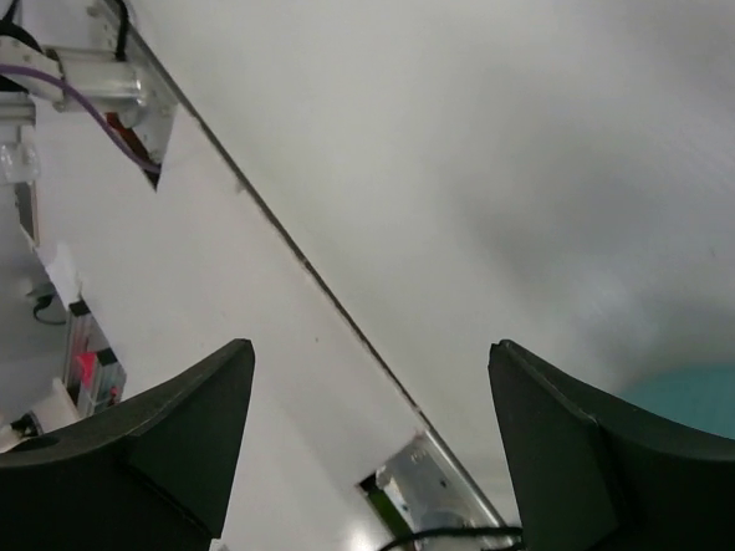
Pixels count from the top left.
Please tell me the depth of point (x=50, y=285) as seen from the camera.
126.3cm
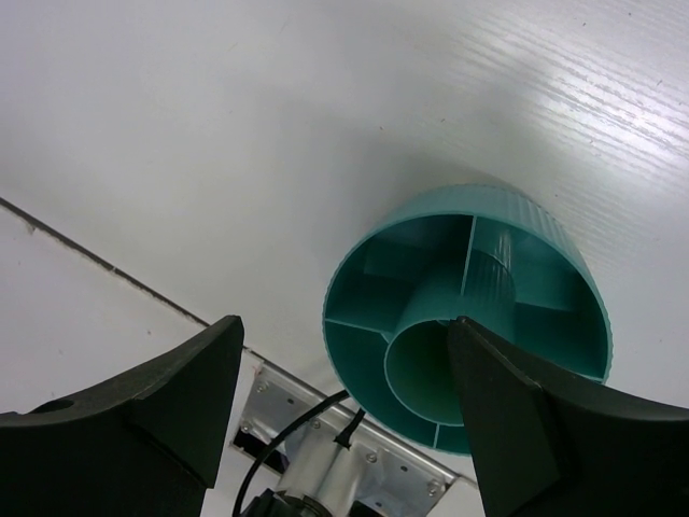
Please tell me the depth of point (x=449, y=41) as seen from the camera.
25.4cm
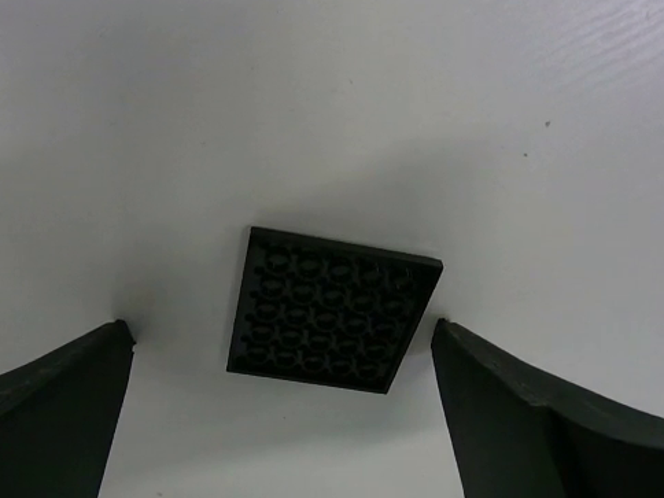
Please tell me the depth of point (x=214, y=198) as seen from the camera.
12.4cm
